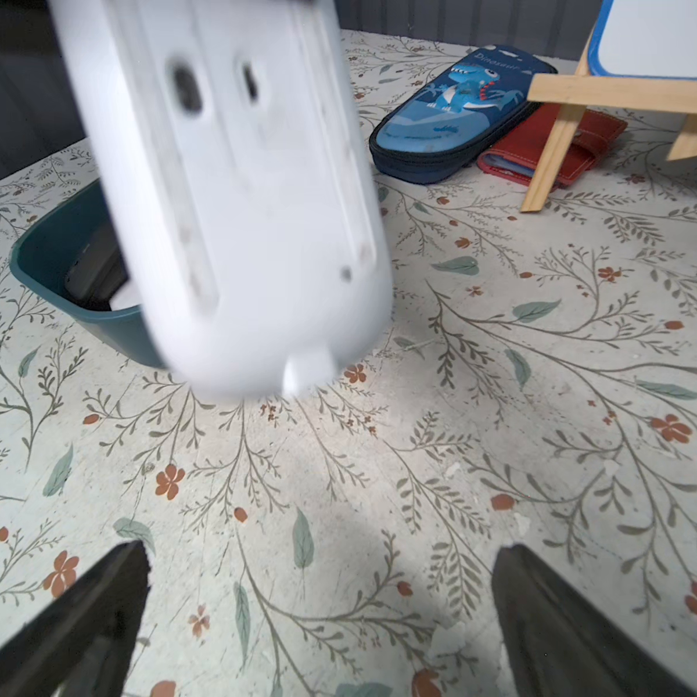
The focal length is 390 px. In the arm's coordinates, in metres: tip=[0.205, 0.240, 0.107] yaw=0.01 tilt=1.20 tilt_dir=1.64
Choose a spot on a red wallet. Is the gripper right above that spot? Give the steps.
Red wallet: pixel (509, 161)
Where the gripper would land: (358, 630)
Offset right in the picture ≈ 0.147 m
Offset up in the picture ≈ 0.309 m
Picture right, in the arm's axes = (cos(yaw), sin(yaw)) = (cos(0.01), sin(0.01)) = (1.000, 0.010)
Picture up, in the arm's axes = (-sin(yaw), cos(yaw)) = (-0.010, 1.000)
Move = offset right × picture right + offset up × picture up = 0.147 × (1.000, 0.010) + 0.309 × (-0.010, 1.000) = (0.144, 0.310) m
New position = tip + move = (0.205, 0.240) + (0.144, 0.310) = (0.349, 0.550) m
Distance to move = √(0.144² + 0.310²) = 0.342 m
Lined up (within 0.02 m)? 0.342 ≥ 0.02, so no
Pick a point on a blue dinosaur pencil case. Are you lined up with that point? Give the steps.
Blue dinosaur pencil case: pixel (470, 105)
Where the gripper would land: (358, 630)
Offset right in the picture ≈ 0.125 m
Offset up in the picture ≈ 0.365 m
Picture right, in the arm's axes = (cos(yaw), sin(yaw)) = (cos(0.01), sin(0.01)) = (1.000, 0.010)
Picture up, in the arm's axes = (-sin(yaw), cos(yaw)) = (-0.010, 1.000)
Move = offset right × picture right + offset up × picture up = 0.125 × (1.000, 0.010) + 0.365 × (-0.010, 1.000) = (0.121, 0.366) m
New position = tip + move = (0.205, 0.240) + (0.121, 0.366) = (0.326, 0.606) m
Distance to move = √(0.121² + 0.366²) = 0.385 m
Lined up (within 0.02 m)? 0.385 ≥ 0.02, so no
